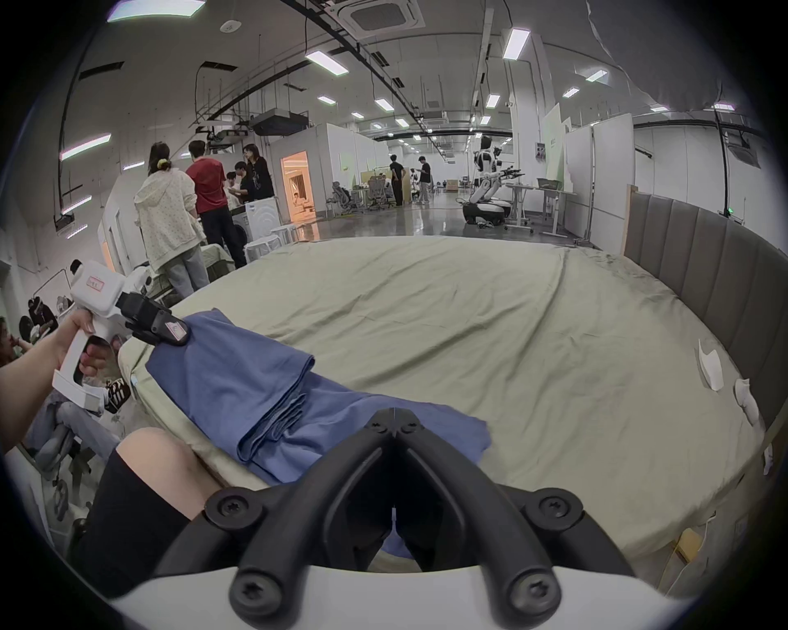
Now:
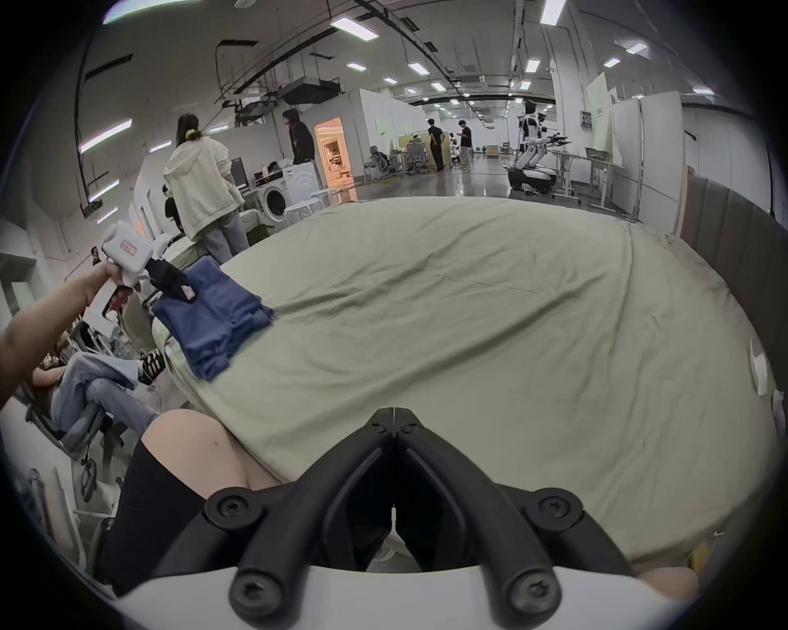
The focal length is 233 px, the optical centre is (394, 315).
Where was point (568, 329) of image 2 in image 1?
[468, 359]
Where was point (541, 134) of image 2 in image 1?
[495, 168]
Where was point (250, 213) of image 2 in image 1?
[212, 248]
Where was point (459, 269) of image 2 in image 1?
[381, 309]
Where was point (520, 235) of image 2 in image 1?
[447, 273]
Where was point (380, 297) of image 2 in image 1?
[309, 337]
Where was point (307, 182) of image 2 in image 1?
[268, 217]
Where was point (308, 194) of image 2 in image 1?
[268, 229]
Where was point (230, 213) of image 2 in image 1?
[192, 248]
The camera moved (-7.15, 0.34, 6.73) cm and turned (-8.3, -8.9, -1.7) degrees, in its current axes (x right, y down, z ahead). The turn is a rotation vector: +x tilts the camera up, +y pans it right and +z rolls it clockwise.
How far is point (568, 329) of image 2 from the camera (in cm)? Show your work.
Match in image 1: (468, 359)
Lens distortion: too large to triangulate
Depth ≈ 26.1 cm
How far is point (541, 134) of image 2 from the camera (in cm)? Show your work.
Match in image 1: (495, 168)
Lens distortion: too large to triangulate
Depth ≈ 250.7 cm
